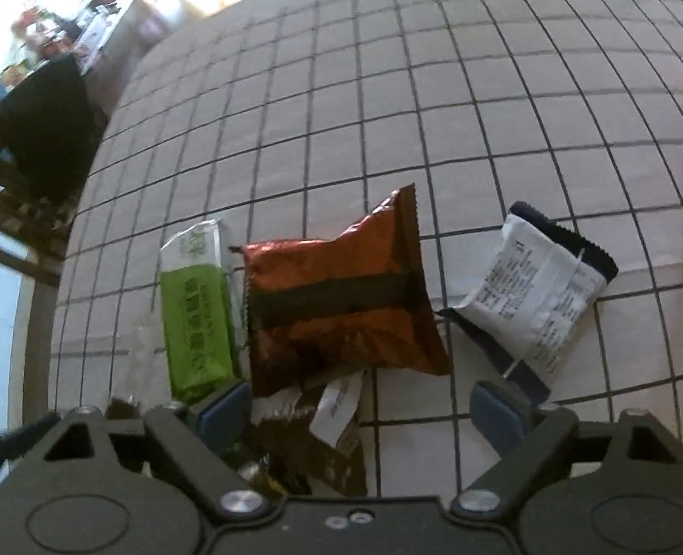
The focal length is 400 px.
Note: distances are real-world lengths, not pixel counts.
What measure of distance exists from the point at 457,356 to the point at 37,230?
3.522 ft

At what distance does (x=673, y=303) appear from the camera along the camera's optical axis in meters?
0.157

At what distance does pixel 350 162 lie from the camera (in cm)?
25.0

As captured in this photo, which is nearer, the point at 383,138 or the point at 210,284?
the point at 210,284

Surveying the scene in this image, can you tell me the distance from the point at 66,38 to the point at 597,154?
3133 millimetres

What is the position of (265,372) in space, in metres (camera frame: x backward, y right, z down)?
(-0.193, -0.038, 0.047)

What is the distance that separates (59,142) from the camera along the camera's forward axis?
78.6 centimetres

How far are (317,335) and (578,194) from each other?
0.532 feet

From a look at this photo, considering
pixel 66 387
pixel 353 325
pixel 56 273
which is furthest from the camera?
pixel 56 273

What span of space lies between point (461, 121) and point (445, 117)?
1.1 centimetres

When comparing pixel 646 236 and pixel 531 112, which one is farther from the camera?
pixel 531 112

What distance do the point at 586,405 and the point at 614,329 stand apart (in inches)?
1.61

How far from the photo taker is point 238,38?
360 millimetres

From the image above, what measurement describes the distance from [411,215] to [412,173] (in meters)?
0.061

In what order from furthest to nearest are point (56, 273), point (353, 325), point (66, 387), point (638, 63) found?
point (56, 273) > point (66, 387) > point (638, 63) > point (353, 325)

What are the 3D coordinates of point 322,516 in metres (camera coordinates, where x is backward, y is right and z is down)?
(-0.052, -0.003, 0.036)

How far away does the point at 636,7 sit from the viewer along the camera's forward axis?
22.8cm

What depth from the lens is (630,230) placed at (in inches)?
7.00

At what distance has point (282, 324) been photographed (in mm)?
181

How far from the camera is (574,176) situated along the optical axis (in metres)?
0.199

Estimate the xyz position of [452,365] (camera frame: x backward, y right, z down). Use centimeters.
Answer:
(-18.6, 5.3, 4.2)

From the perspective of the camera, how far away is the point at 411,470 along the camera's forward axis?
17.4 cm

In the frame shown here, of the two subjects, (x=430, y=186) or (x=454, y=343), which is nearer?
(x=454, y=343)
